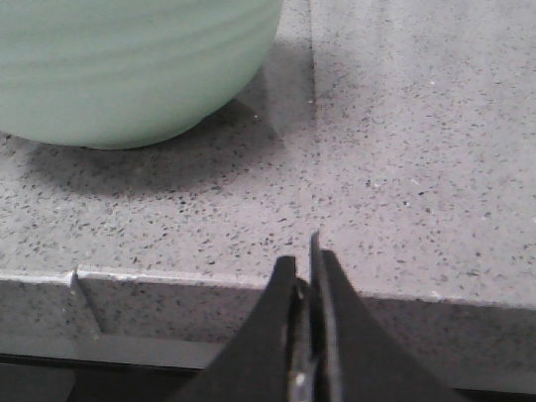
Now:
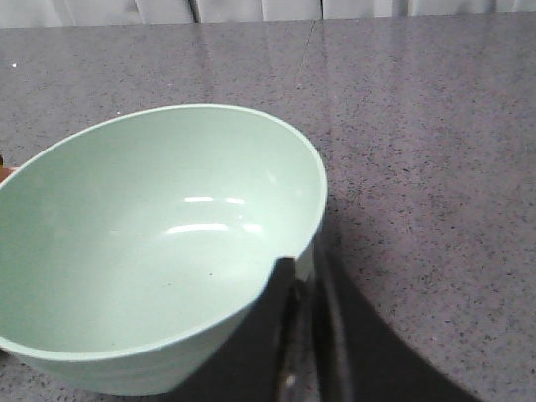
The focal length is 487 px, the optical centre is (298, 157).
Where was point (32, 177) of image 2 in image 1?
out of view
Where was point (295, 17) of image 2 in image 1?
out of view
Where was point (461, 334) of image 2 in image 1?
[443, 122]
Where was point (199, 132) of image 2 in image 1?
out of view
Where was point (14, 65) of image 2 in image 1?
out of view
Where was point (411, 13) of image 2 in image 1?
out of view
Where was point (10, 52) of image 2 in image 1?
out of view
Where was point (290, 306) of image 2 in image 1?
on the gripper
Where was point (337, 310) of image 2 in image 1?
on the gripper
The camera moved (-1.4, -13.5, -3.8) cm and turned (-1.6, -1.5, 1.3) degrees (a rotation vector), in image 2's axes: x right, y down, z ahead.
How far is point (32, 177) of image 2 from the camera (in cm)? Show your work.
In image 1: out of view, so can't triangulate
Estimated depth: about 31.1 cm
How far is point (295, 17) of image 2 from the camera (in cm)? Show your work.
In image 1: out of view, so can't triangulate
Estimated depth: about 72.9 cm
